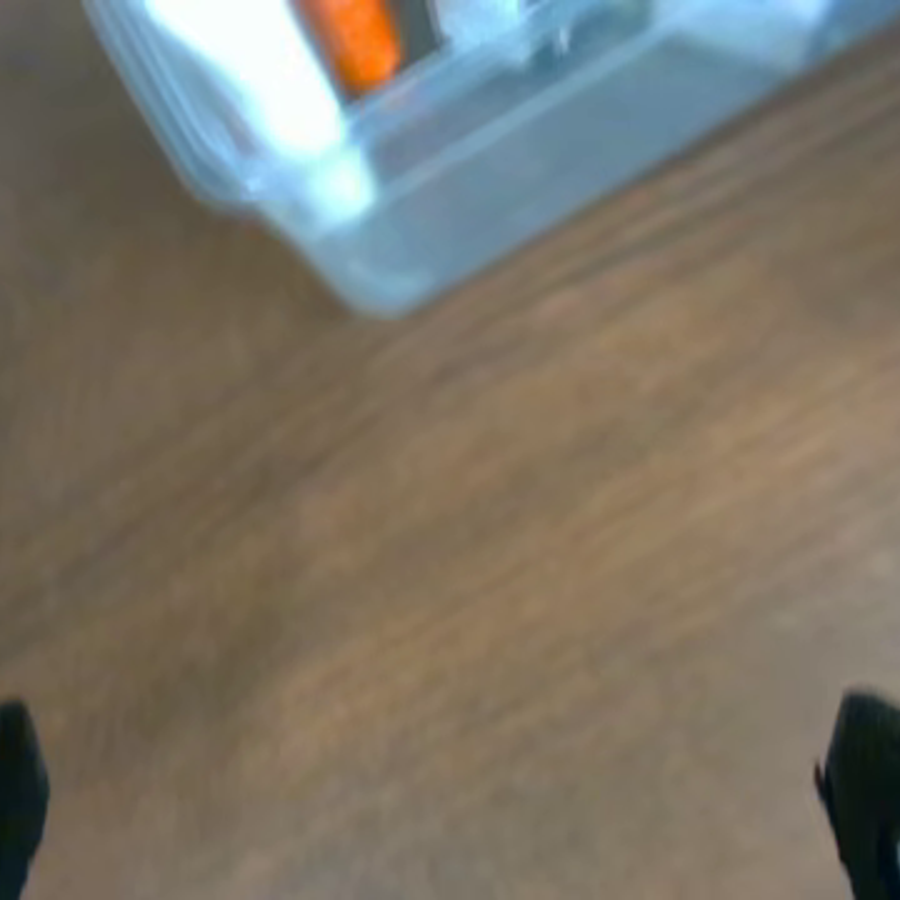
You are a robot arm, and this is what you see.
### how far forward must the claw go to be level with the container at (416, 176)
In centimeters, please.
Approx. 14.6 centimeters.

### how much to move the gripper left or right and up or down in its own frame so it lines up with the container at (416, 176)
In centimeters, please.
Left by 0.6 centimeters, up by 4.4 centimeters.

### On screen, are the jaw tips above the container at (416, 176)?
No.

